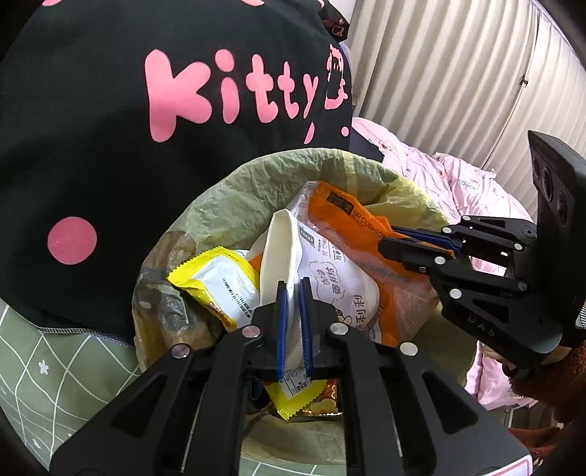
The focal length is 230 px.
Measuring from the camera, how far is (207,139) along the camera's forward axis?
14.9cm

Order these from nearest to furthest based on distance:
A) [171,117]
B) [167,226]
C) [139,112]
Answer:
[139,112] → [171,117] → [167,226]

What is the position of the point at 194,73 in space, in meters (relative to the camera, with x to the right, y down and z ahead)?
(-0.066, -0.112, 0.116)

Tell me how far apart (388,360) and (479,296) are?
0.07 m

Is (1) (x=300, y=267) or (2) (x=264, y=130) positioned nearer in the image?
(1) (x=300, y=267)

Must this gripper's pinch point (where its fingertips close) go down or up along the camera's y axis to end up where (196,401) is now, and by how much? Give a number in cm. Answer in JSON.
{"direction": "down", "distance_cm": 2.3}

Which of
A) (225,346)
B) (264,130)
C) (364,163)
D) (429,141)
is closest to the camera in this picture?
(225,346)

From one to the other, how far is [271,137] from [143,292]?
197mm

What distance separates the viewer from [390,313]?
0.15 metres

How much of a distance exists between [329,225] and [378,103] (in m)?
1.82

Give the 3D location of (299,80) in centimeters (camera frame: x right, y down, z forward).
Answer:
(1.2, -20.4, 24.7)

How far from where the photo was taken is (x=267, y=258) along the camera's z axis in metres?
0.13

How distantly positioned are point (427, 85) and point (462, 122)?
0.42m

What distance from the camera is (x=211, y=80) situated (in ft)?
0.43

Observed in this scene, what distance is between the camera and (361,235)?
165 millimetres

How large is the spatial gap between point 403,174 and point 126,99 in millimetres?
1104

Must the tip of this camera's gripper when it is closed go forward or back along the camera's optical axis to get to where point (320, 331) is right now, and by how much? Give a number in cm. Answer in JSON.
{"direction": "back", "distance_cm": 5.0}

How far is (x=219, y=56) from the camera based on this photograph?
0.417 feet

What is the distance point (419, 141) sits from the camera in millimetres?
1578

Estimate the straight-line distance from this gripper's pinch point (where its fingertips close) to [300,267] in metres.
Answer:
0.02

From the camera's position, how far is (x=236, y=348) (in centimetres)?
7.0

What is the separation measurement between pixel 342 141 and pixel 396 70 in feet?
4.10

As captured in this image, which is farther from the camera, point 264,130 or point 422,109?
point 422,109

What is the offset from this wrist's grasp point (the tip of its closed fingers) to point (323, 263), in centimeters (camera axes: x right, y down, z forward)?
(2.2, -1.6, 1.4)

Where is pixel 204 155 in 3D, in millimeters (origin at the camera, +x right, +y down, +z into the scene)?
(-65, -60, 154)

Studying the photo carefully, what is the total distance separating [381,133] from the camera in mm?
1079

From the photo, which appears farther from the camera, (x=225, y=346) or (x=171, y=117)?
(x=171, y=117)
